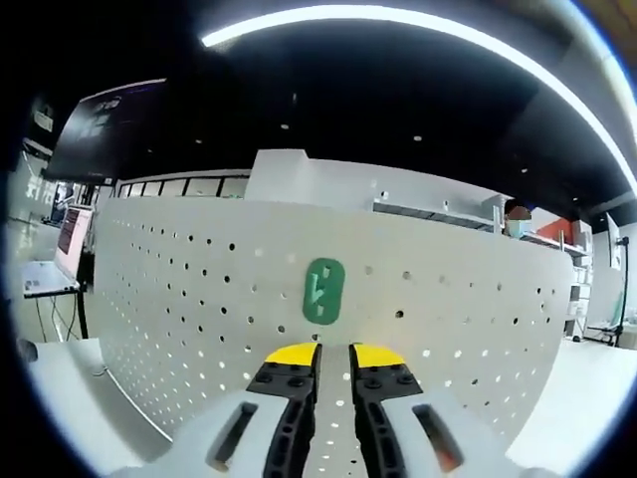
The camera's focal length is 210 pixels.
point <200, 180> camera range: 364 centimetres
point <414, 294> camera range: 13 centimetres
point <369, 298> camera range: 13 centimetres
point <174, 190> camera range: 355 centimetres
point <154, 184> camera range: 350 centimetres
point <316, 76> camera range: 159 centimetres
